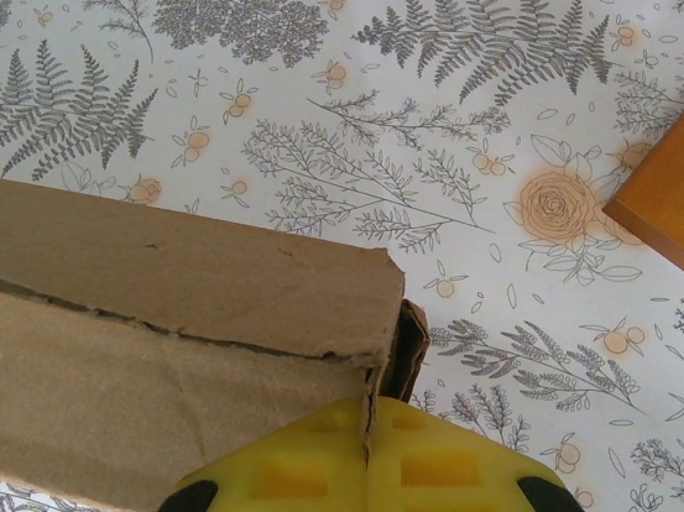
- Along the camera's optical axis, how much farther is the spot at pixel <179, 178> than the spot at pixel <546, 311> (inches)? Answer in a sentence.
- The offset in depth of the spot at pixel <179, 178> relative to the spot at pixel <546, 311> is 1.7 inches.
- Along the camera's optical axis, how much farther is the spot at pixel <631, 24> than the spot at pixel <506, 350> (inches)? Answer in a sentence.
- The offset in depth of the spot at pixel <631, 24> relative to the spot at pixel <506, 350> is 1.5 inches.
- Along the camera's optical axis, how much farther is the spot at pixel <74, 132> than the spot at pixel <577, 365> (inches)? Answer in a sentence.
- The offset in depth of the spot at pixel <74, 132> relative to the spot at pixel <577, 365> is 2.7 inches.
- what is distance between the spot at pixel <631, 24> and the spot at pixel <506, 350>
Measure in inches. Answer in a sentence.
- As the crow flies, the spot at pixel <631, 24> to the spot at pixel <506, 350> is 8.5 inches.
- How far away from the viewer does the spot at pixel <656, 157> sit (inches)? Answer in a sentence.
- In this image, the depth of the spot at pixel <656, 157> is roughly 9.6 inches.
- Give the 3D distance separating the spot at pixel <179, 178> and the spot at pixel <74, 132>. Measure in inches. Answer in a sentence.
- The straight-line distance between the spot at pixel <179, 178> and the spot at pixel <74, 132> is 3.2 inches.
